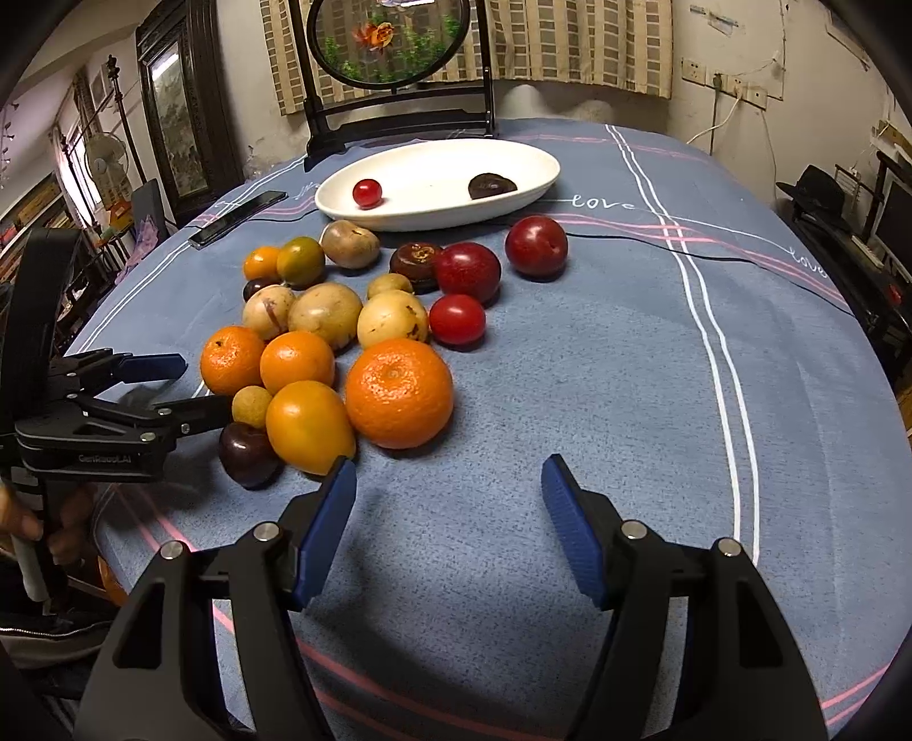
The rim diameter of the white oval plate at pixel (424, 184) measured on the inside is 10 inches.
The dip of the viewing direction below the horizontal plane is 49 degrees.
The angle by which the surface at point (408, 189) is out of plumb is 87 degrees.
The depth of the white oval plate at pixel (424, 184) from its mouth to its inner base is 1 inch.
